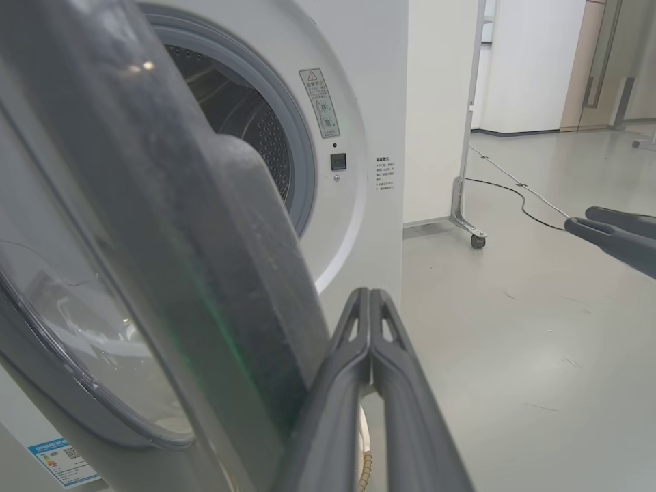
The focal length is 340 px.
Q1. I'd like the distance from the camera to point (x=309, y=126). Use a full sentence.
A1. Relative to the camera, point (x=309, y=126) sits at a depth of 16.5 in.

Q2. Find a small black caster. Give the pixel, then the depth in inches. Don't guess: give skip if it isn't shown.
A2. (x=478, y=242), 47.2 in

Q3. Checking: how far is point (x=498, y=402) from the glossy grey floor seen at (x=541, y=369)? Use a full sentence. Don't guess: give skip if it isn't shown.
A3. Taking depth into account, point (x=498, y=402) and the glossy grey floor seen at (x=541, y=369) are 7.2 in apart.

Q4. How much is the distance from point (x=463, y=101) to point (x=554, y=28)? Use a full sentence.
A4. The vector from point (x=463, y=101) to point (x=554, y=28) has a length of 91.5 in.

